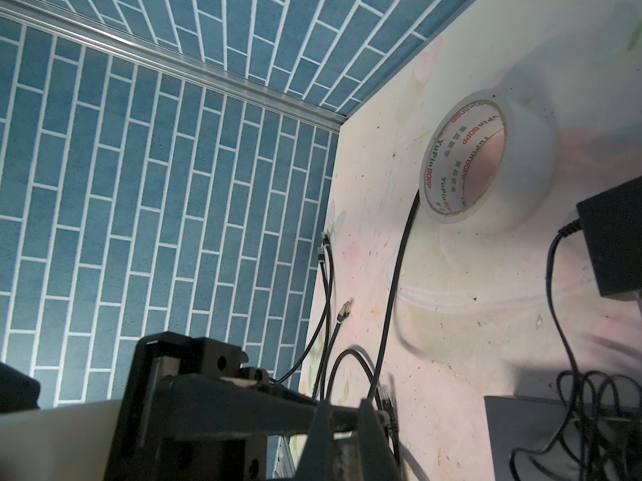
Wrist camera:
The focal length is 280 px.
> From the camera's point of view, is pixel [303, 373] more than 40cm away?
yes
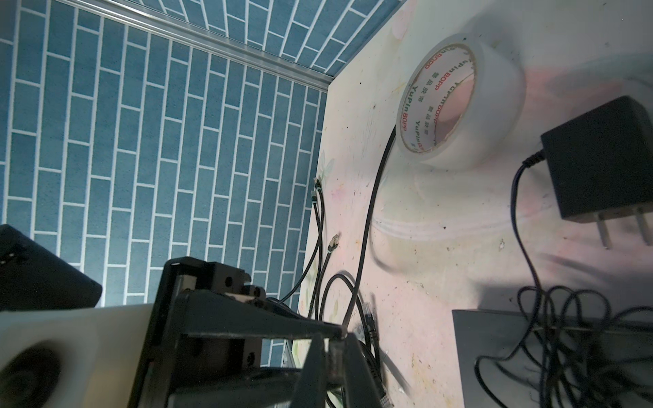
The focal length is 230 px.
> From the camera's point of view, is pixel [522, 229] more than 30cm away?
no
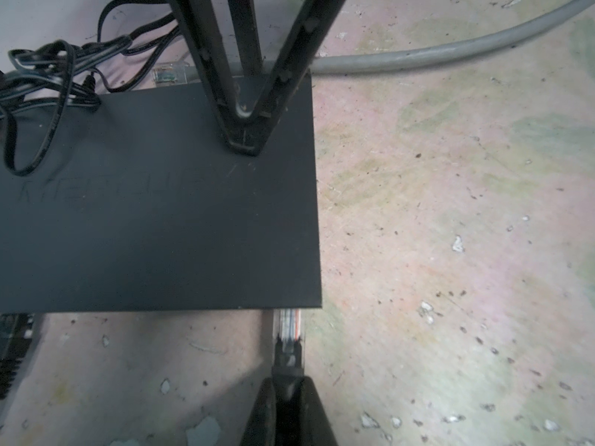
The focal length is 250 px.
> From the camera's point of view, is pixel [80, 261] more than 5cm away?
yes
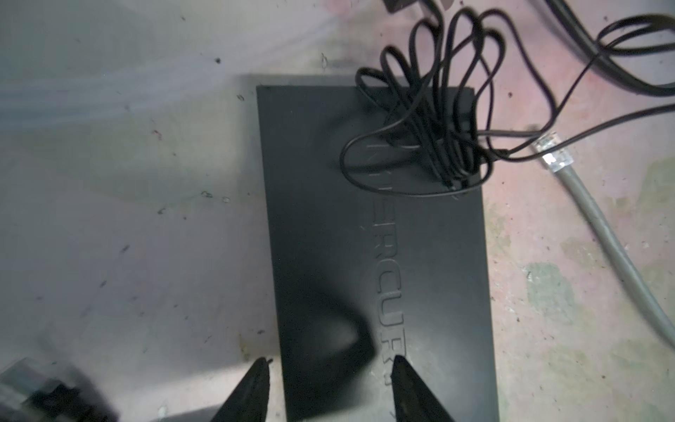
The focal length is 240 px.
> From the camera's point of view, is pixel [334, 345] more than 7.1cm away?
yes
